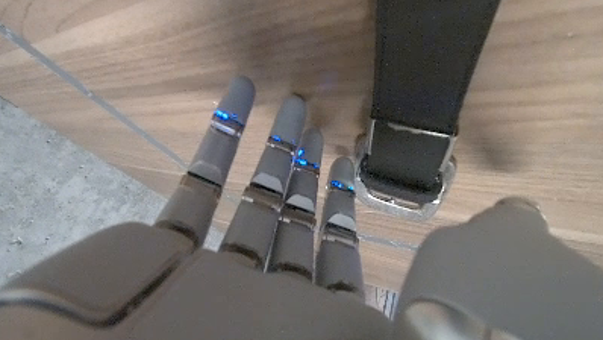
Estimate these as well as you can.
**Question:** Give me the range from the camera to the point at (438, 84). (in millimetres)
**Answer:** About 122 millimetres.

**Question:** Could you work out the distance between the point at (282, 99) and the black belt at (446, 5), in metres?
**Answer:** Approximately 0.098 metres.

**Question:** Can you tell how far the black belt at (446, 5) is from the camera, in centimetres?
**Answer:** About 9.9 centimetres.

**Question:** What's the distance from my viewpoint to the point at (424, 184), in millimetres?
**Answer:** It's 170 millimetres away.

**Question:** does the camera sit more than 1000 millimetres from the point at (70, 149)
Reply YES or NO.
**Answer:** NO

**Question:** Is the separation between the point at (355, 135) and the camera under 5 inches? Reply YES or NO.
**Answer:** NO

